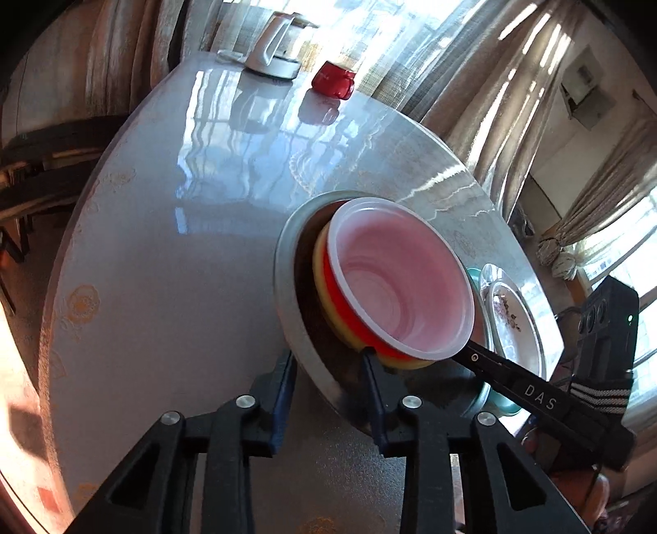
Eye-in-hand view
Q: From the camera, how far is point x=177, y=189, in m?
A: 0.17 m
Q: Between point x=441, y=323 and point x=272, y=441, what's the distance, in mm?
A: 139 mm
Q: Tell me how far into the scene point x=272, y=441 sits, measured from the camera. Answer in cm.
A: 7 cm
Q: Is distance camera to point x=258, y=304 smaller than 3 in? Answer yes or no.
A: no
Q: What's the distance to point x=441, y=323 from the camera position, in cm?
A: 16 cm
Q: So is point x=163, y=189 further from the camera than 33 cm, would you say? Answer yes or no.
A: no
